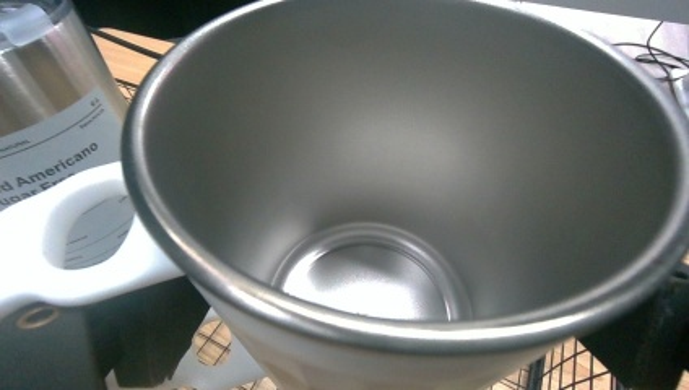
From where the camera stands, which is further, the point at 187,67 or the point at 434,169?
the point at 434,169

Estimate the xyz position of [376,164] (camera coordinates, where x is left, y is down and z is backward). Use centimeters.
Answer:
(-1.0, -0.9, -11.1)

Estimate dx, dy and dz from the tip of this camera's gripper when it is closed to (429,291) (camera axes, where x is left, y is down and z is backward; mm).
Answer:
(-19, 25, -1)

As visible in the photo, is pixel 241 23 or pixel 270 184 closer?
pixel 241 23

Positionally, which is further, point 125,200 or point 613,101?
point 125,200

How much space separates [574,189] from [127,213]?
0.19 meters

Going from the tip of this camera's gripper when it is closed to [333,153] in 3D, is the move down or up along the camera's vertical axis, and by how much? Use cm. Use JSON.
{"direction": "up", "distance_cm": 1.9}

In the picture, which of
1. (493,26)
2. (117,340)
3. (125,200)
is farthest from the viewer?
(125,200)

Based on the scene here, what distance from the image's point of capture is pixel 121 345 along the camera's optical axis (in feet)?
0.20

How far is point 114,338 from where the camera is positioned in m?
0.06

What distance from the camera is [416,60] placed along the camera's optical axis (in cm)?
9.3

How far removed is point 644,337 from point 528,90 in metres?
0.06

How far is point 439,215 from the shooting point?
4.43 inches

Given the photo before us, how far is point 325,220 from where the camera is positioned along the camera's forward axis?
0.398 ft

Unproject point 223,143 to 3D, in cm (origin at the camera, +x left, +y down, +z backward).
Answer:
(2.8, -1.2, -8.3)

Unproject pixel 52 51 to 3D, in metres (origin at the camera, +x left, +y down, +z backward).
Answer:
(0.110, -0.054, -0.132)

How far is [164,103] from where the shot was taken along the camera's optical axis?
64mm

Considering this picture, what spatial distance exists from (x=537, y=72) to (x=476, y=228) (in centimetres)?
4.5

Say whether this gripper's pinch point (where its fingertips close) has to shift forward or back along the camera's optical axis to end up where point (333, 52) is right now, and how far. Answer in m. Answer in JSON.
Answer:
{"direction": "back", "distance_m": 0.021}

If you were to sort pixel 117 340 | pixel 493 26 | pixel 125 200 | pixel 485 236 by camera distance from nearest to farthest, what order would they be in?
pixel 117 340 → pixel 493 26 → pixel 485 236 → pixel 125 200

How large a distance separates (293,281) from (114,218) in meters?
0.11

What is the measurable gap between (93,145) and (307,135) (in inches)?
4.46

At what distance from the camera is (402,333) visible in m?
0.04

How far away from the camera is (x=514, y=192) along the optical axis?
0.09 m

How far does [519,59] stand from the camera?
0.08m

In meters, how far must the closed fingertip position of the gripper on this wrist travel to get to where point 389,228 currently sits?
0.01
